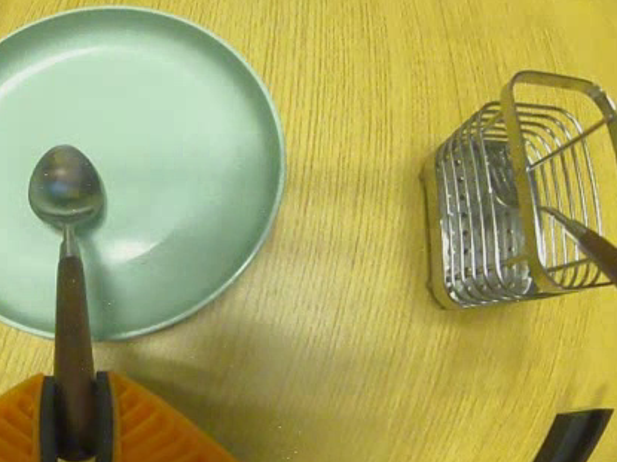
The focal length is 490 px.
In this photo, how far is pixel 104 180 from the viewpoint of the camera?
0.782ft

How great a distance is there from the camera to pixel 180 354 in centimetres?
22.6

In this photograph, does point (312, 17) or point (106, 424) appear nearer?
point (106, 424)

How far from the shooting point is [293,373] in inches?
9.17

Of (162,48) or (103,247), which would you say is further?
(162,48)

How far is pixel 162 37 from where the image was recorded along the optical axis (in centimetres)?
25.2

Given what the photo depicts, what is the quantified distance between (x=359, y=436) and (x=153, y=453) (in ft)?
0.523

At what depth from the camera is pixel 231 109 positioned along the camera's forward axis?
0.257 meters

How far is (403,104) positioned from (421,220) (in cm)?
8.0

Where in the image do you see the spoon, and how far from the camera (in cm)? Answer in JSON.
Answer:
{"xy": [67, 187], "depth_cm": 20.5}

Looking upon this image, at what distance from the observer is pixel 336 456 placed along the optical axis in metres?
0.226

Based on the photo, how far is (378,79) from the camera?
292 mm

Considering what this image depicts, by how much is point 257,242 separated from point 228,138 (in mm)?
69

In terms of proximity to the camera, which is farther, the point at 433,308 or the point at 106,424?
the point at 433,308

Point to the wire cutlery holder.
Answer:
(528, 187)

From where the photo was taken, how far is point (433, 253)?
261mm

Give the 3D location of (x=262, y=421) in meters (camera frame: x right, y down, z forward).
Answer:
(-0.013, 0.105, 0.224)

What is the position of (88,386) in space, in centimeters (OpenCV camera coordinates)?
(-5.8, 5.3, 12.4)

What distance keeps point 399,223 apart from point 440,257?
32 mm

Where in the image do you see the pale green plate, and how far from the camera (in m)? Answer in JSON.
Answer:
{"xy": [189, 80], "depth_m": 0.258}

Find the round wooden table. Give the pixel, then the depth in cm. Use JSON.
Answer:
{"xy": [382, 6], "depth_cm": 31.4}
